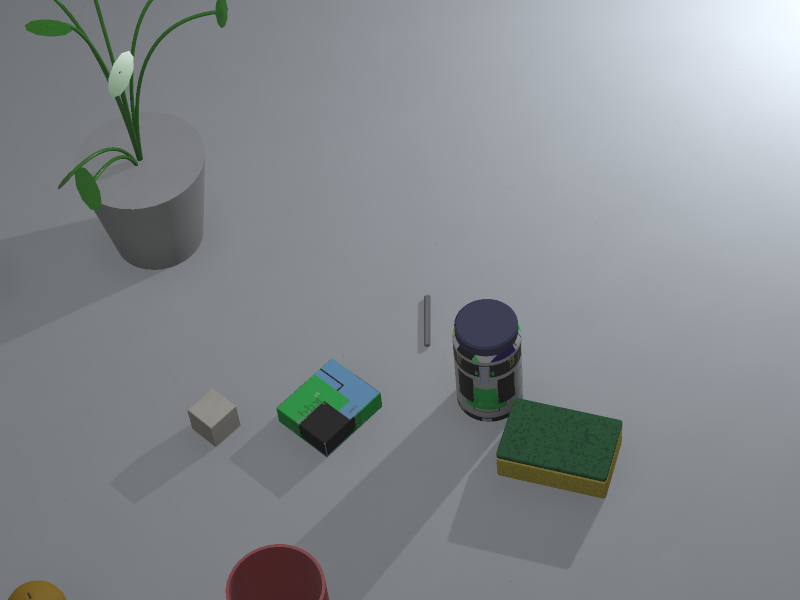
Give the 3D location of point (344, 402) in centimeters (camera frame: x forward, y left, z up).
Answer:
(193.6, 5.7, -10.5)

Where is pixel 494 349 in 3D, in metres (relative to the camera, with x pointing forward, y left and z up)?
(1.841, -0.092, -0.048)

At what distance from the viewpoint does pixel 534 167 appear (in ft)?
7.06

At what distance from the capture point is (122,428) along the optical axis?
1966mm

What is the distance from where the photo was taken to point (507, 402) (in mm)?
1914

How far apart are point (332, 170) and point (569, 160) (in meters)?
0.27

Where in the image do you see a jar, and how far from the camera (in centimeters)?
(487, 359), 185.2 centimeters

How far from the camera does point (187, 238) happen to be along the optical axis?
2.07 meters

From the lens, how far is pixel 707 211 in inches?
82.43

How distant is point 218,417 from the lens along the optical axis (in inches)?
75.70

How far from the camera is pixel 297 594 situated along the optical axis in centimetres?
179.9

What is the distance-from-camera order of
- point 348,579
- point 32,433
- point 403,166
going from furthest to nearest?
point 403,166 → point 32,433 → point 348,579

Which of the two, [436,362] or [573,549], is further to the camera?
[436,362]

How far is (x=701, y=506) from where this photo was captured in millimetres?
1861

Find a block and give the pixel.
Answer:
(213, 417)

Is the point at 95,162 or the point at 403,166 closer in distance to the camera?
the point at 95,162

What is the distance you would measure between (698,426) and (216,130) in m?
0.69

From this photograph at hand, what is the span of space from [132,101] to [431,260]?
1.219 ft
